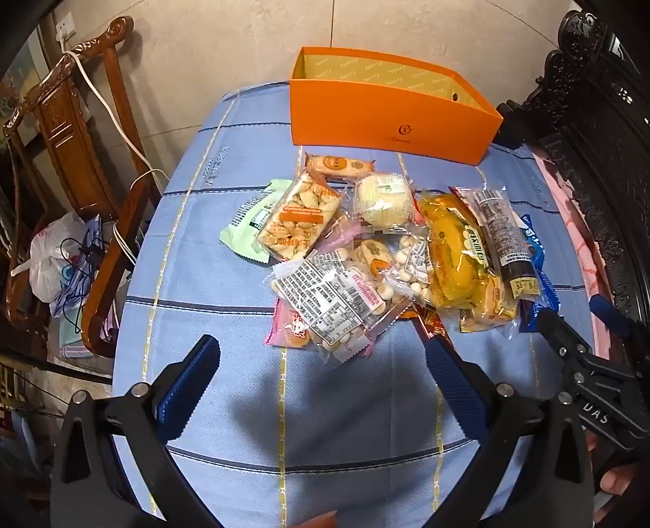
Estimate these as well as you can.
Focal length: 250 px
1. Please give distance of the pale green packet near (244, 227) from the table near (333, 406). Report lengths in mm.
200 mm.
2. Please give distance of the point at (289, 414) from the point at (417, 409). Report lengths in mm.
124 mm.
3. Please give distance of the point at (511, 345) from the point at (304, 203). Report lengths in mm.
292 mm.
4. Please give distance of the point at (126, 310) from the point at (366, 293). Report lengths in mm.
280 mm.
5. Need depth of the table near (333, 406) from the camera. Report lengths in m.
0.208 m.
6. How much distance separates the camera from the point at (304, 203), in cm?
22.1 cm.
